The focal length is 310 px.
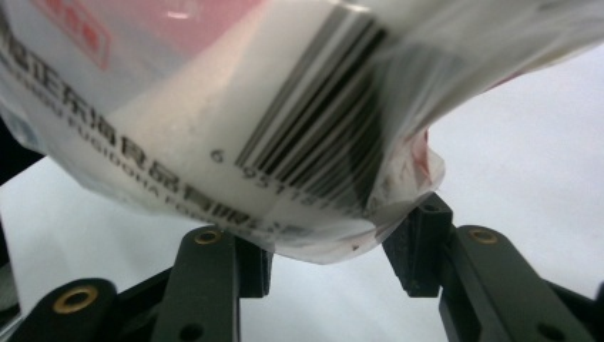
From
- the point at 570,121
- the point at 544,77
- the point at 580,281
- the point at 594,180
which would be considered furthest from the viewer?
the point at 544,77

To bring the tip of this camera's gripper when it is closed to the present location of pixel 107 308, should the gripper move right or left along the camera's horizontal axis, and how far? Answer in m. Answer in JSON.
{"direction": "left", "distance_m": 0.044}

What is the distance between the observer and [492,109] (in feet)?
0.751

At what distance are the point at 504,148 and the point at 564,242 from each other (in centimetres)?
6.9

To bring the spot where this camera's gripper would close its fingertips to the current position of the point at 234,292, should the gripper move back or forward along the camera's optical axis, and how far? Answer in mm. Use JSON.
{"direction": "back", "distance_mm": 56}

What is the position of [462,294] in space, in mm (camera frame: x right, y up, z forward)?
(35, -27, 67)

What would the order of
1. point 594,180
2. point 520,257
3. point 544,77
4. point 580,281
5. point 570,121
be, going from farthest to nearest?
point 544,77, point 570,121, point 594,180, point 580,281, point 520,257

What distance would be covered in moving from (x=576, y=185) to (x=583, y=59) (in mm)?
125

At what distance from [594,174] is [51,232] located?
39.5 cm

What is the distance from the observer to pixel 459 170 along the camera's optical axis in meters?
0.204

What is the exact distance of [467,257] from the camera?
63 mm

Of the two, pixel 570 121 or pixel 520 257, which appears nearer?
pixel 520 257

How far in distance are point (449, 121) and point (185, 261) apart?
222 mm

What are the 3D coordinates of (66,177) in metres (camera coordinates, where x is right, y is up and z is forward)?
(-0.232, -0.007, 0.303)

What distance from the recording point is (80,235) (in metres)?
0.251

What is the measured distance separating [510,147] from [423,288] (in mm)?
172

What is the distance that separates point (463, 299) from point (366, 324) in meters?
0.106

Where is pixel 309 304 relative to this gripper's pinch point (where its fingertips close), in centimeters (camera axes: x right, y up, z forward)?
(-0.4, -6.8, 6.1)

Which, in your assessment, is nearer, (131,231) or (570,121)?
(570,121)

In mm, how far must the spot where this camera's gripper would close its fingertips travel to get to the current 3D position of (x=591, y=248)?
148

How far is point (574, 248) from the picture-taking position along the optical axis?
0.517ft

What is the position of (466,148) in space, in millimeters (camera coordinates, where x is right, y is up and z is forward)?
(114, 15, 213)

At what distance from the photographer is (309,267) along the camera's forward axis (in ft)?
0.614

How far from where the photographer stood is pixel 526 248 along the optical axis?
0.163 metres

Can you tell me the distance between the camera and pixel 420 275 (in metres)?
0.077

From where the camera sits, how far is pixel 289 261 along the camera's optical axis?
192 mm

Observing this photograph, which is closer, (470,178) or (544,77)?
(470,178)
